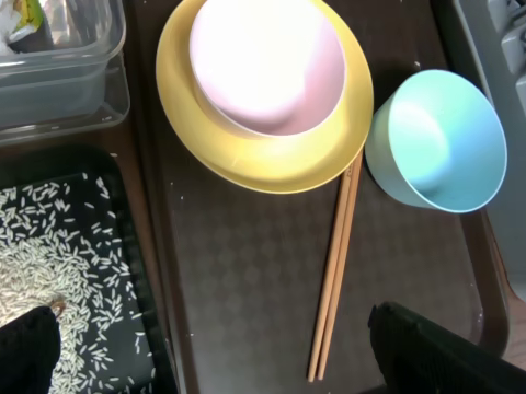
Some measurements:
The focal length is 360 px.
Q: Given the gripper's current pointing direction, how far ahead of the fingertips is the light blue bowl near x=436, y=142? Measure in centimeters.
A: The forward offset of the light blue bowl near x=436, y=142 from the gripper's fingertips along the gripper's axis is 25.2 cm.
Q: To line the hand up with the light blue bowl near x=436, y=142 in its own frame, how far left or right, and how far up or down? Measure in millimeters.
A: To center the light blue bowl near x=436, y=142 on the tool axis, the gripper moves 212 mm to the right and 28 mm down.
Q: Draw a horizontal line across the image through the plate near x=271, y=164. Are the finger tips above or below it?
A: In the image, the finger tips are below the plate near x=271, y=164.
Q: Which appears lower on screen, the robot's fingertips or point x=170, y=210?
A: In the photo, the robot's fingertips appear lower than point x=170, y=210.
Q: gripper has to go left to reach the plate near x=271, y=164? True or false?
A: false
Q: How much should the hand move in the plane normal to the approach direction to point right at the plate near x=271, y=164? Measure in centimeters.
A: Aligning the claw with the plate near x=271, y=164 in the tool frame takes 4.9 cm to the right and 3.2 cm down.
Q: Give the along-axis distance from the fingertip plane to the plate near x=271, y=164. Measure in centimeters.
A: Along where the gripper points, the separation between its tips and the plate near x=271, y=164 is 20.4 cm.
